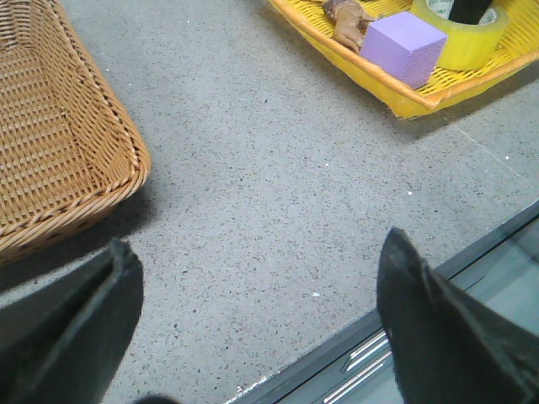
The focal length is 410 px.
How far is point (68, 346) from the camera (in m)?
0.074
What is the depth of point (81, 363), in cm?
7.9
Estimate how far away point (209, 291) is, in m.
0.310
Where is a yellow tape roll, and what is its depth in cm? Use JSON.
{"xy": [470, 45], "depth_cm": 46.6}
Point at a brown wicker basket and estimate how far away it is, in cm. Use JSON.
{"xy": [76, 157], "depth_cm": 37.0}
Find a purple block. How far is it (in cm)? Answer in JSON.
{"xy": [405, 45], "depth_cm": 40.4}
